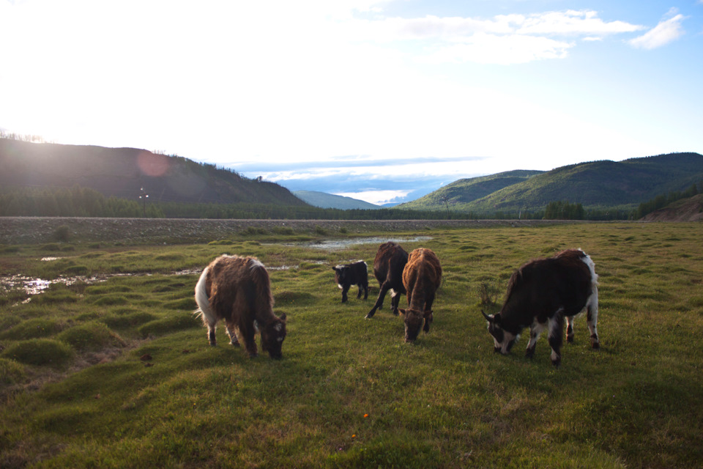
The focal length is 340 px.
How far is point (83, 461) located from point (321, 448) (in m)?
3.41

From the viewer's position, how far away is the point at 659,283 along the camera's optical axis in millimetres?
15281

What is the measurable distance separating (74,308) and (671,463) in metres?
16.1

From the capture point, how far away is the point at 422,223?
233ft

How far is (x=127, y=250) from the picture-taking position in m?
28.6

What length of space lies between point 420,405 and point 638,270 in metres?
18.6

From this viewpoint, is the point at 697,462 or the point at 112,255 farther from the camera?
the point at 112,255

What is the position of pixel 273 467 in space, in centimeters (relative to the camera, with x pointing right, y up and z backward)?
(-110, -327, -477)

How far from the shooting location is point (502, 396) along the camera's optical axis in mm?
6504

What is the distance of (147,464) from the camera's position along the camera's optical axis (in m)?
4.84

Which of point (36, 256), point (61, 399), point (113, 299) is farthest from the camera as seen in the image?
point (36, 256)

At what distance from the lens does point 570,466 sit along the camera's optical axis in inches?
181

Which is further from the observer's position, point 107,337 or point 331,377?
point 107,337

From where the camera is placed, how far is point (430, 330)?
10.2 metres

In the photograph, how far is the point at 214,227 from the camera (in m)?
45.6

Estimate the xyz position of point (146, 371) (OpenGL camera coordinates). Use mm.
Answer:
(-4639, -3085, -7660)

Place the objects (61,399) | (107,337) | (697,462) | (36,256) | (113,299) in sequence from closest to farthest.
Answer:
(697,462) < (61,399) < (107,337) < (113,299) < (36,256)

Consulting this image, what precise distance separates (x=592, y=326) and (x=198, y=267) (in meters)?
20.8

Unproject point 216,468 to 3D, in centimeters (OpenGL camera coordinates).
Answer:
(-191, -331, -479)

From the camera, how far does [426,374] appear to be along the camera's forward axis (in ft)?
24.1

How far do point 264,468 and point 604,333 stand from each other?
9.45 m

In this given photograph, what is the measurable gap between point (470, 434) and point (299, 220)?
5507 centimetres

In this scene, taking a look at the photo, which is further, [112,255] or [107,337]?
[112,255]
